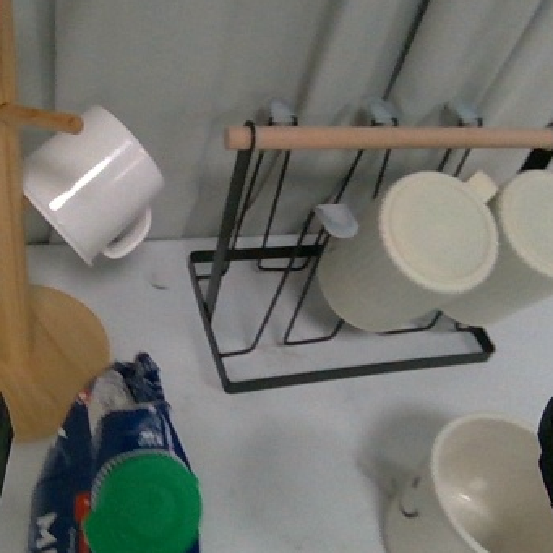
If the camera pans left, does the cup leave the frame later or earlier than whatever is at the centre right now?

later

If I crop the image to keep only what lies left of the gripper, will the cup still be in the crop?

yes

